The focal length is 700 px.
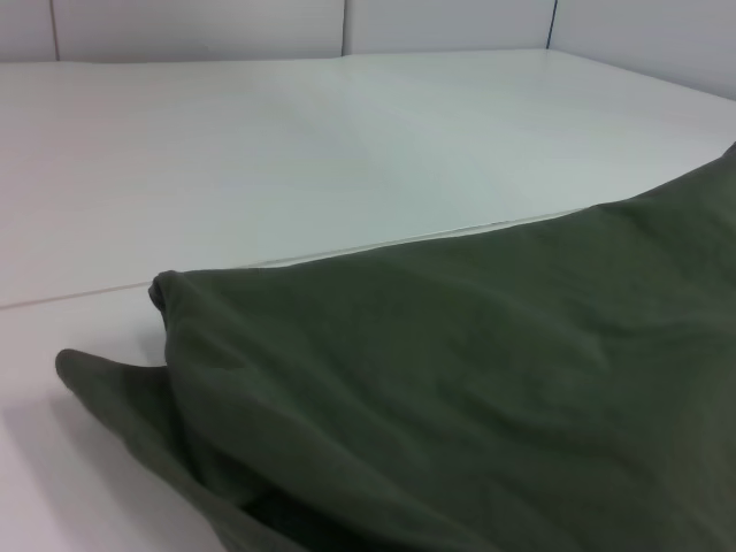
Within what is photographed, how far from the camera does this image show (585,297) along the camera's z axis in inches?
16.36

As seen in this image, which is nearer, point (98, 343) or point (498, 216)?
point (98, 343)

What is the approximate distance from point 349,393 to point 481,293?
5.26 inches

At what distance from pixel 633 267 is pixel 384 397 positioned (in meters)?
0.24

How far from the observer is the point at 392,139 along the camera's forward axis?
2.257ft

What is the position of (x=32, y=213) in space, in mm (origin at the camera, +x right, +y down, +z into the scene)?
(-219, -45, 472)

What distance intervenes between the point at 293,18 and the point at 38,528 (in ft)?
2.87

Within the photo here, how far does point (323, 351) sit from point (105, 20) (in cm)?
72.2

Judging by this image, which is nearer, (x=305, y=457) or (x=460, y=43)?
(x=305, y=457)

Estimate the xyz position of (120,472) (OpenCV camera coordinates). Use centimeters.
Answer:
(-9.0, 7.2, 26.5)

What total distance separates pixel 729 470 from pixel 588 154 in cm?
45.6

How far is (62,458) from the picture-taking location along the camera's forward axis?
270 millimetres

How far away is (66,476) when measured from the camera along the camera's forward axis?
0.26m

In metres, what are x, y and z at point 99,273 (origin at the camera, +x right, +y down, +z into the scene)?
(-0.150, -0.005, 0.405)

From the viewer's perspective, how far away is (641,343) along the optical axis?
0.37m

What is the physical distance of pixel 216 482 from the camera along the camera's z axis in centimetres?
24.8

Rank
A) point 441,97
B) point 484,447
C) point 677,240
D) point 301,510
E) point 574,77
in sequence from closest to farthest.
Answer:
point 301,510, point 484,447, point 677,240, point 441,97, point 574,77

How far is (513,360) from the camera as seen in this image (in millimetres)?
339

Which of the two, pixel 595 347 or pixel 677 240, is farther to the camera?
pixel 677 240

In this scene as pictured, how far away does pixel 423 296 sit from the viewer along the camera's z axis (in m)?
0.38

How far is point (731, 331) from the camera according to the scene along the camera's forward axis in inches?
15.48

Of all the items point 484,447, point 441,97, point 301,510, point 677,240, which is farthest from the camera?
point 441,97

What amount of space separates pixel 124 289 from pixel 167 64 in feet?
2.01
